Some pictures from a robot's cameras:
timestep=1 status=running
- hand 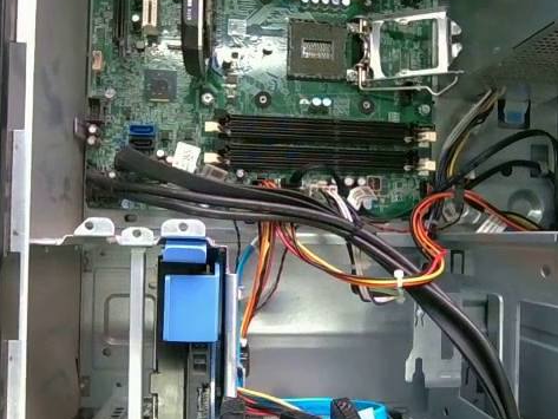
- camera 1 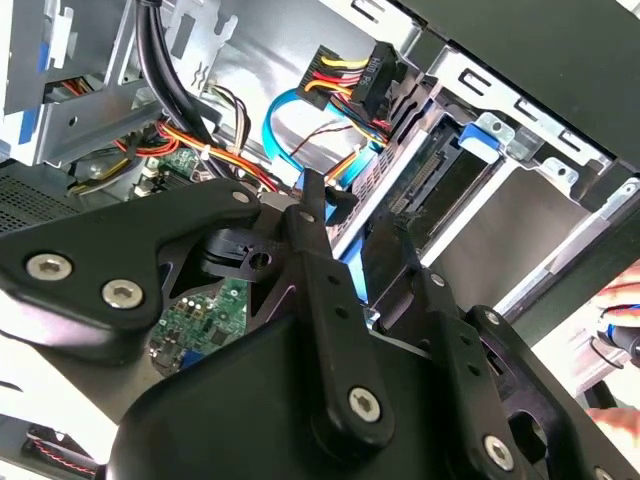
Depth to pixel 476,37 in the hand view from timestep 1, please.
about 0.308 meters
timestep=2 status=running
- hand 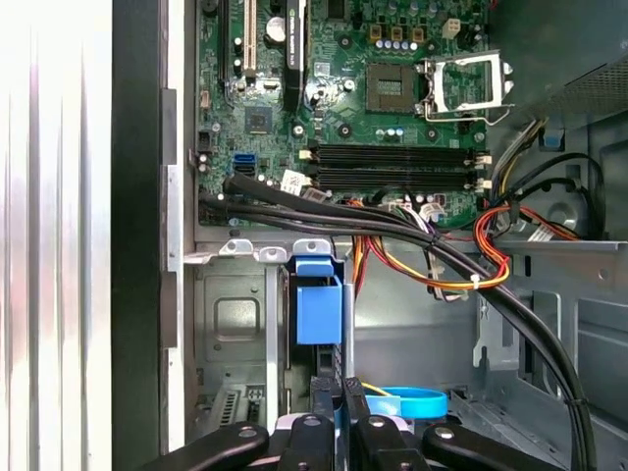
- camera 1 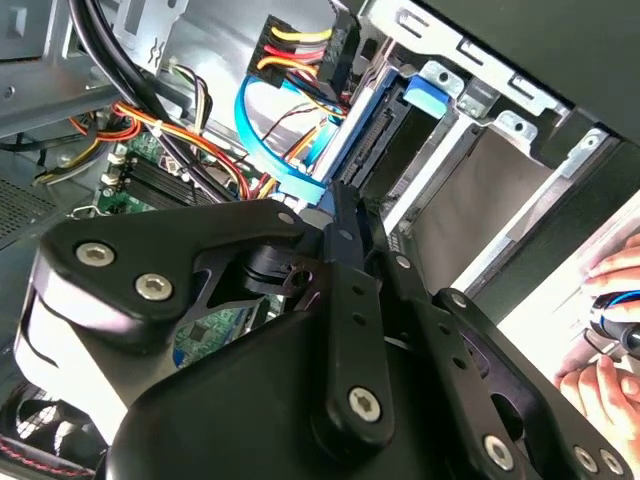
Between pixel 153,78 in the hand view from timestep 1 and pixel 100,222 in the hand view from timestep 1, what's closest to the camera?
pixel 100,222 in the hand view from timestep 1
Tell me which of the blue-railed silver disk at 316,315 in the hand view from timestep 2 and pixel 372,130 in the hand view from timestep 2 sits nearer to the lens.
the blue-railed silver disk at 316,315 in the hand view from timestep 2
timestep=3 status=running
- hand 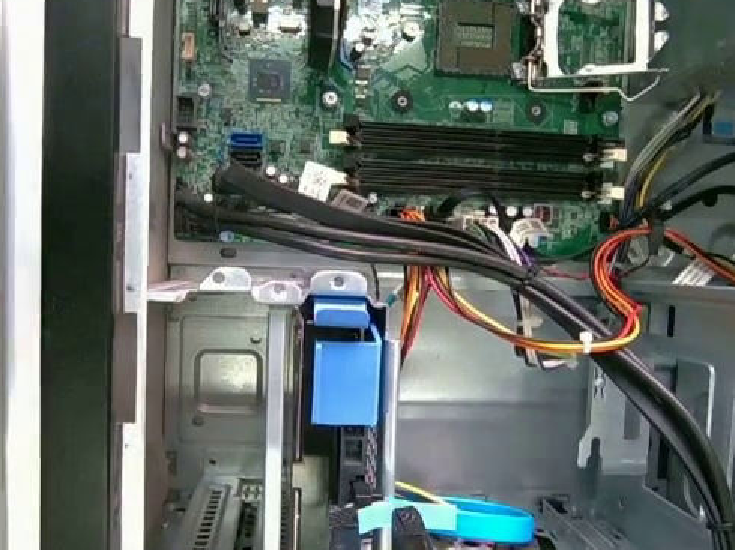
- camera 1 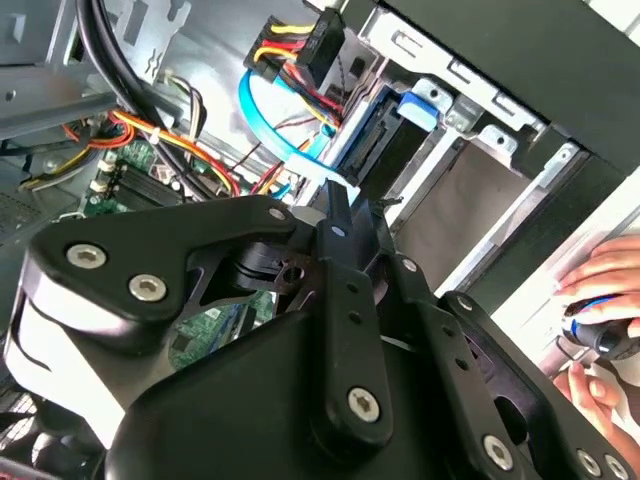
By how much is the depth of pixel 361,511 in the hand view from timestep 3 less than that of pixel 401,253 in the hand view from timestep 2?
0.171 meters
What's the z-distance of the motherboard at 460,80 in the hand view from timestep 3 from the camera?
about 0.330 meters
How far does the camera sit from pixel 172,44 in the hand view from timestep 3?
about 0.303 meters
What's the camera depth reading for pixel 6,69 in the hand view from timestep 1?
about 0.164 meters
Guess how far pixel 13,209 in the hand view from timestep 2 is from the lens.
about 0.309 meters
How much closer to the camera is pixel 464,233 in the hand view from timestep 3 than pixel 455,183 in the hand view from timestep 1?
0.062 meters
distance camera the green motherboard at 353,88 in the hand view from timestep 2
about 0.324 meters
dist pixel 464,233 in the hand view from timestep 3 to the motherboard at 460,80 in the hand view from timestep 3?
about 0.104 meters
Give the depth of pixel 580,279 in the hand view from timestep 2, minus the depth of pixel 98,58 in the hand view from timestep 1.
-0.079 meters
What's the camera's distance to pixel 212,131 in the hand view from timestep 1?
about 0.313 meters
